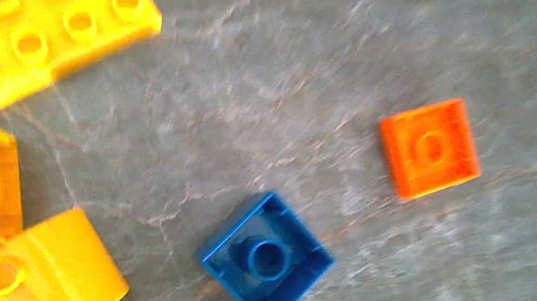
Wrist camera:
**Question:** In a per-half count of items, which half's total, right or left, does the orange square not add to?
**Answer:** left

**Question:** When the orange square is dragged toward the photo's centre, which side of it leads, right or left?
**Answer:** left

